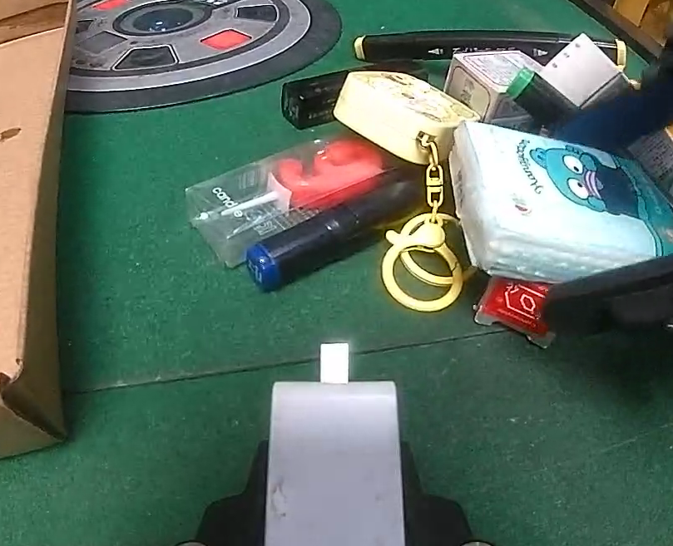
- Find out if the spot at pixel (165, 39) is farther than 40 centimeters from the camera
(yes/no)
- No
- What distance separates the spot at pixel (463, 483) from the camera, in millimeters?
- Roughly 120 millimeters
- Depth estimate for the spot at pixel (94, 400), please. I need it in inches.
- Roughly 4.8 inches
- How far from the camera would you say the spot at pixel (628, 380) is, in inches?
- Roughly 5.8 inches
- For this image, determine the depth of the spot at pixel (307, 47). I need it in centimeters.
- Roughly 26.3 centimeters
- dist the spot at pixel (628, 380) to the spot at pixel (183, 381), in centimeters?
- Roughly 13.9 centimeters
